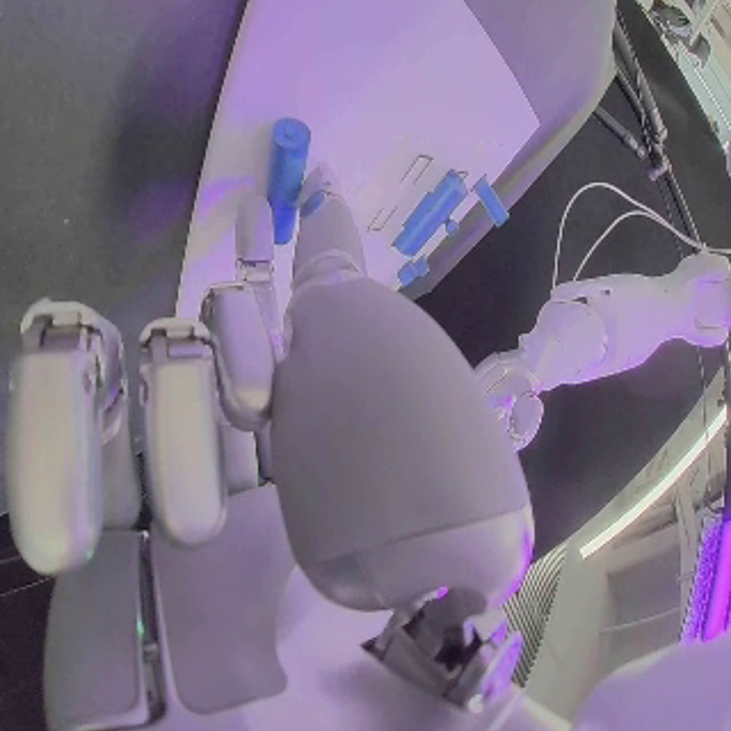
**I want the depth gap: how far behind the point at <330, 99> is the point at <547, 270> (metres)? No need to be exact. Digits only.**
0.62

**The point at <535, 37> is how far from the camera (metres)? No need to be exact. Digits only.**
0.15

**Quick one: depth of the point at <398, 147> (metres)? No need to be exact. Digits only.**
0.15

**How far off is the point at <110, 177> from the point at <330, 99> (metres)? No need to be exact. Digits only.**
0.08

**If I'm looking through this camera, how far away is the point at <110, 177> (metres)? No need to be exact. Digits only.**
0.06

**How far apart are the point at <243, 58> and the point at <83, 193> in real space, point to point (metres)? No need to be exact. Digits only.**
0.06

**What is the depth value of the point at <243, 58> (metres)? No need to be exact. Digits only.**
0.06

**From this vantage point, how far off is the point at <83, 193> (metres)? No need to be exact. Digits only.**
0.06

